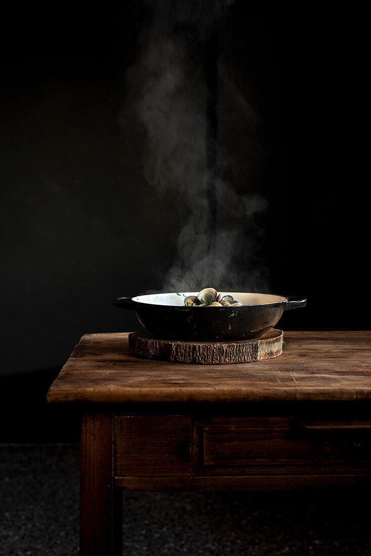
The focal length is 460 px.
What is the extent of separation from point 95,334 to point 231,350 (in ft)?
1.93

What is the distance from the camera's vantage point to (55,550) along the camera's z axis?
4.70 ft

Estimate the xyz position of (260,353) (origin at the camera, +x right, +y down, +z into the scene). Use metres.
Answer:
(0.18, 0.18, 1.07)

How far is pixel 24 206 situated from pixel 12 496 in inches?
48.6

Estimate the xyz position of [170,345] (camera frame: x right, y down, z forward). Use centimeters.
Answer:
(-4, 16, 106)

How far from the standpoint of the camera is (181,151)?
217 cm

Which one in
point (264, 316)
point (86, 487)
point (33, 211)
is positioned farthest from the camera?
point (33, 211)

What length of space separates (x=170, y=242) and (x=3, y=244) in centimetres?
78

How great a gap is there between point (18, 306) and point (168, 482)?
1.52 metres

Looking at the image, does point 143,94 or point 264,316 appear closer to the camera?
point 264,316

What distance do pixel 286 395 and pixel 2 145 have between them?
185 cm

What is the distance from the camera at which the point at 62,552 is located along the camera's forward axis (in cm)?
142

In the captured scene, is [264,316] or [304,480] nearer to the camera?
[304,480]

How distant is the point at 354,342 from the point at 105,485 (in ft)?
2.70

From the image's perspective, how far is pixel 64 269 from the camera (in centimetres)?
217

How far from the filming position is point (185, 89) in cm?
216

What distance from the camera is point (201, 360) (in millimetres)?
1046

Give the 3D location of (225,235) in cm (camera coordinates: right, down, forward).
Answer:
(19, -20, 218)

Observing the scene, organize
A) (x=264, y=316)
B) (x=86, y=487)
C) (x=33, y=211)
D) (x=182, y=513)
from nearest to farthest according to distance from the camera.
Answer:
(x=86, y=487) < (x=264, y=316) < (x=182, y=513) < (x=33, y=211)

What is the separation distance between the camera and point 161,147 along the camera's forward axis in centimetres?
217

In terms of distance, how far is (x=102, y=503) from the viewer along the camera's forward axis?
0.86m

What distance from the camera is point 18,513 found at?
164 centimetres

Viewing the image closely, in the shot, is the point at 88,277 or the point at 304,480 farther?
the point at 88,277
